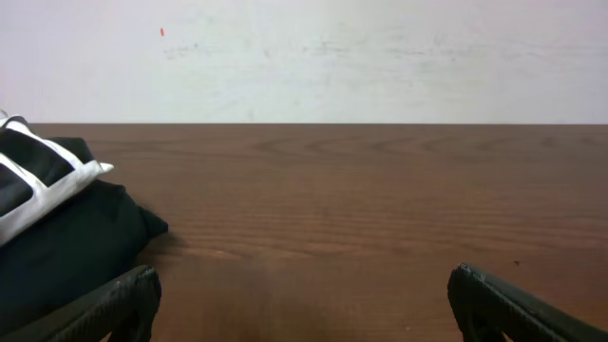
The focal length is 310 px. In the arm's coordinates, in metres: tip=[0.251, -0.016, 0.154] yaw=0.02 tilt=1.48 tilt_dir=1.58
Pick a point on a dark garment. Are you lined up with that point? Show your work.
Dark garment: at (79, 247)
Where the gripper would land, going straight down: below the picture
Error right in the picture ≈ -0.155 m
Error up in the picture ≈ 0.093 m
Picture right, in the arm's axes = (cos(yaw), sin(yaw)) = (cos(0.02), sin(0.02)) = (1.000, 0.020)
Picture up, in the arm's axes = (-sin(yaw), cos(yaw)) = (-0.020, 1.000)
Move = error right * picture right + error up * picture up = -0.155 * (1.000, 0.020) + 0.093 * (-0.020, 1.000) = (-0.157, 0.090) m
New position = tip + move = (0.251, -0.016) + (-0.157, 0.090) = (0.094, 0.074) m
Distance to move = sqrt((-0.157)^2 + 0.090^2) = 0.181 m
Lined up (within 0.02 m)? 0.181 >= 0.02, so no
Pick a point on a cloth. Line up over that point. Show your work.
Cloth: at (49, 167)
Where the gripper would land, going straight down: below the picture
Error right in the picture ≈ -0.180 m
Error up in the picture ≈ 0.123 m
Picture right, in the arm's axes = (cos(yaw), sin(yaw)) = (cos(0.02), sin(0.02)) = (1.000, 0.020)
Picture up, in the arm's axes = (-sin(yaw), cos(yaw)) = (-0.020, 1.000)
Move = error right * picture right + error up * picture up = -0.180 * (1.000, 0.020) + 0.123 * (-0.020, 1.000) = (-0.182, 0.119) m
New position = tip + move = (0.251, -0.016) + (-0.182, 0.119) = (0.069, 0.103) m
Distance to move = sqrt((-0.182)^2 + 0.119^2) = 0.217 m
Lined up already (within 0.02 m)? 0.217 >= 0.02, so no
